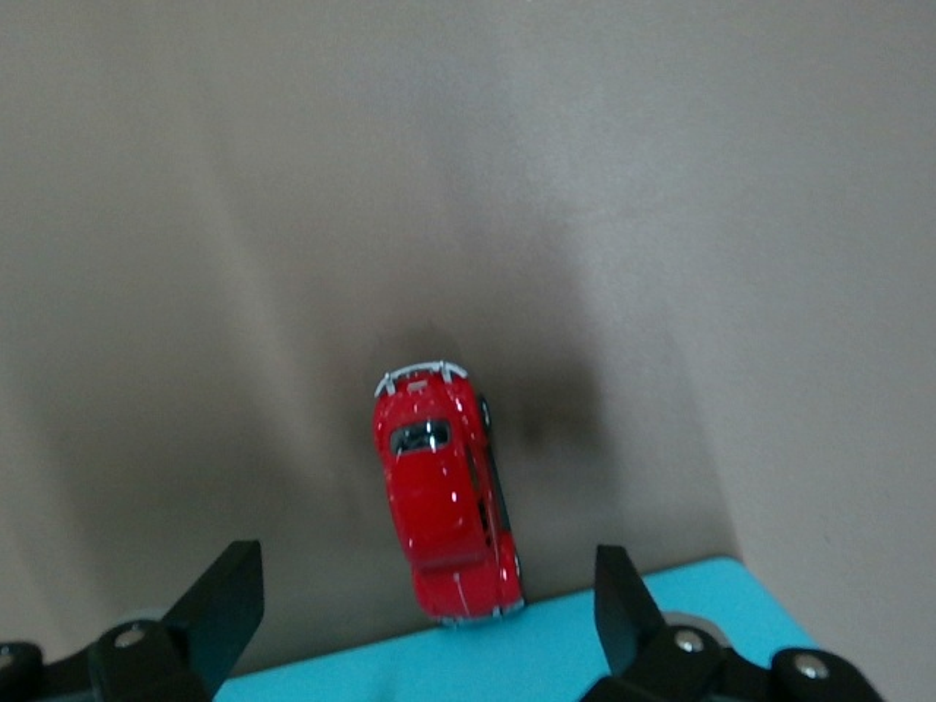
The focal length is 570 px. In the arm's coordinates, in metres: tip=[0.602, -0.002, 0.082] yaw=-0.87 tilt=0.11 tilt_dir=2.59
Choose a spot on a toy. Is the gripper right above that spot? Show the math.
Toy: at (442, 496)
Going straight down, the gripper lands at: (455, 494)
Error right in the image ~ -0.005 m
Error up in the image ~ -0.001 m
Image right, in the arm's axes = (cos(yaw), sin(yaw)) = (cos(-0.87), sin(-0.87)) = (0.645, -0.764)
Image up, in the arm's axes = (-sin(yaw), cos(yaw)) = (0.764, 0.645)
Move = error right * image right + error up * image up = -0.005 * (0.645, -0.764) + (-0.001) * (0.764, 0.645) = (-0.004, 0.003) m
Goal = tip + move = (0.602, -0.002) + (-0.004, 0.003) = (0.598, 0.001) m
Length of the move = sqrt((-0.004)**2 + 0.003**2) = 0.005 m
Lined up (within 0.02 m)? 0.005 < 0.02, so yes
